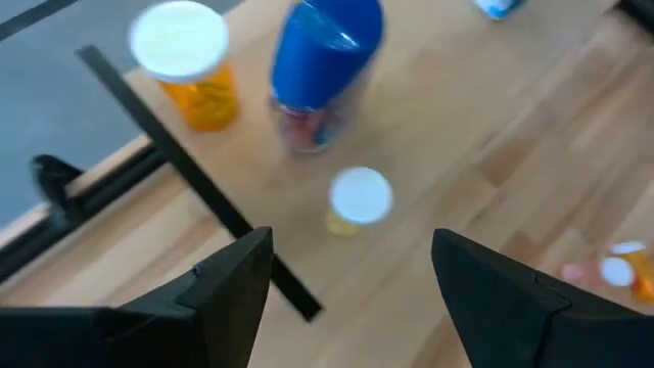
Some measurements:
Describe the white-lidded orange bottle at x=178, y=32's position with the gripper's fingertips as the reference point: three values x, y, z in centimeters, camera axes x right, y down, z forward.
(-8.4, -9.4, 5.1)

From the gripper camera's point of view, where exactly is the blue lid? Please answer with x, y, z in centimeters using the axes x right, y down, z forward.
(0.1, -6.3, 14.1)

